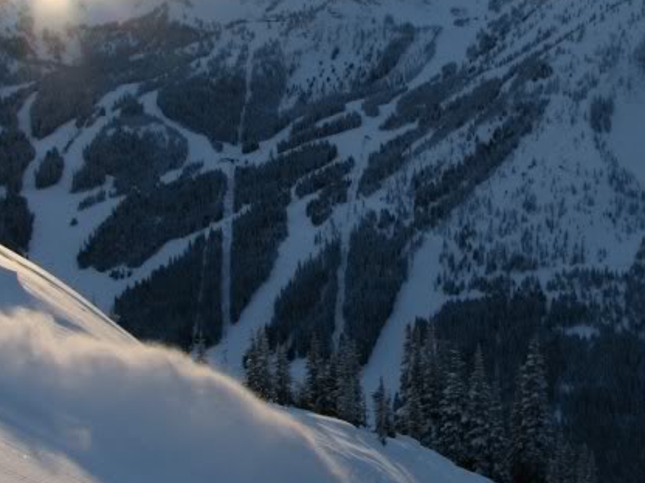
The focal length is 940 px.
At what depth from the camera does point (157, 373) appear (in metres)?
21.5

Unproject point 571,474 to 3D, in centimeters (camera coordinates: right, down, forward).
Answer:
(1956, 1833, 7246)

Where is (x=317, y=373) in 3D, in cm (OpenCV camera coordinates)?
(-34, 947, 6682)

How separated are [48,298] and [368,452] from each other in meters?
17.5

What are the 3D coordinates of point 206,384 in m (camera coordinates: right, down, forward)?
(-2.81, 3.52, 23.05)

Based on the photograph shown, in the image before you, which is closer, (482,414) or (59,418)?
(59,418)

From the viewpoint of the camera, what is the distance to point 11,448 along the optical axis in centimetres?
1294

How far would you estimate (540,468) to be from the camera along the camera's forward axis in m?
57.1

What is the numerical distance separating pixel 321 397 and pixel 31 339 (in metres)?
47.1

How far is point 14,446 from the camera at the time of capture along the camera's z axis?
43.0 ft

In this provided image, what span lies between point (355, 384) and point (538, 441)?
1478 cm

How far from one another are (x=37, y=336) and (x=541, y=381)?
1758 inches

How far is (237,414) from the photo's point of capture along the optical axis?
22.2 m

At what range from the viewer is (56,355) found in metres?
19.3

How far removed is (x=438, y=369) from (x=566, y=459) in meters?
15.9

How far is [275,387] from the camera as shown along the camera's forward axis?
61270 mm

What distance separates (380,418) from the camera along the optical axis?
62322 millimetres

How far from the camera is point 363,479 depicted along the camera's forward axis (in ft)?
103

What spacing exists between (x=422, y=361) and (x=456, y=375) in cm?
573
